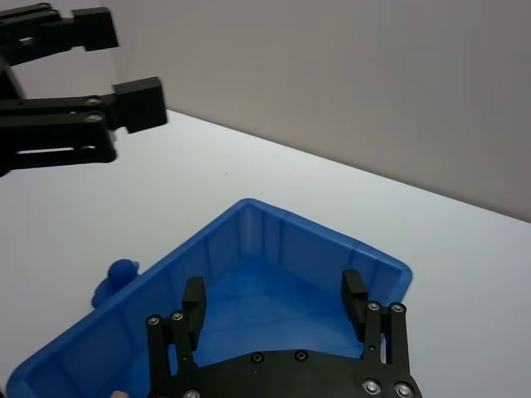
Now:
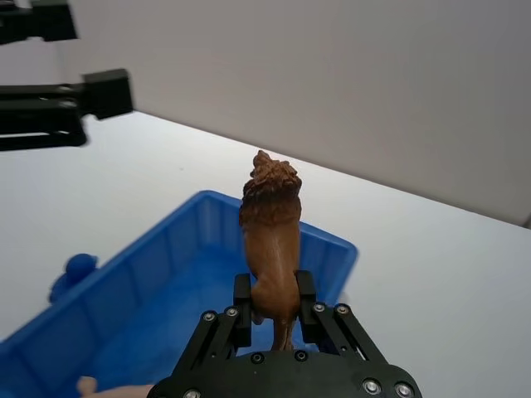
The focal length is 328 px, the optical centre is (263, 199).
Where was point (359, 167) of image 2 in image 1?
[417, 174]
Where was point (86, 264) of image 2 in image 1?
[127, 269]
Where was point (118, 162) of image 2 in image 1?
[166, 166]
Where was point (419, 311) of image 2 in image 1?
[487, 345]
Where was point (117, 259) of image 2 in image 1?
[155, 269]
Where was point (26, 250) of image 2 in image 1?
[77, 251]
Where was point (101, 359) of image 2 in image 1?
[137, 369]
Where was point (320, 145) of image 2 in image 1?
[373, 151]
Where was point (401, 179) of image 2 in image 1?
[465, 189]
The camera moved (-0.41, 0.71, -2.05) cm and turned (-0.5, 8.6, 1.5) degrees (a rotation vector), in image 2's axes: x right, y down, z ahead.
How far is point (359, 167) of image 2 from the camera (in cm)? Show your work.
In image 1: (417, 174)
Lens distortion: small
With the camera's turn undone = (417, 174) rotated by (0.5, -8.6, -1.5) degrees = (360, 169)
Parallax in y = 169 - 167 = 2 px, too small to triangulate
Depth ≈ 54.7 cm
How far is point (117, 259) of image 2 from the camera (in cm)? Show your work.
In image 1: (155, 269)
Lens distortion: small
With the camera's turn undone = (155, 269) rotated by (0.5, -8.6, -1.5) degrees = (99, 274)
Parallax in x = 99 - 117 = -18 px
Pixels from centre = 99 - 263 = -164 px
Depth = (focal length × move right - pixels from centre × move ahead) / parallax = (328 × (-0.41) - (-164) × (-2.05)) / (-18) = (-134.48 - 336.2) / (-18) = -470.68 / (-18) = 26.1 cm
